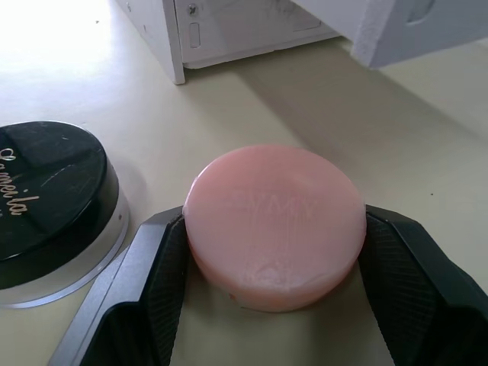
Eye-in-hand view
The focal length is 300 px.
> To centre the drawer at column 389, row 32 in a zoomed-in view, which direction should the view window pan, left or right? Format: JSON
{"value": "right"}
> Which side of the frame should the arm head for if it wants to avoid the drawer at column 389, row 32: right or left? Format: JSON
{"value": "left"}
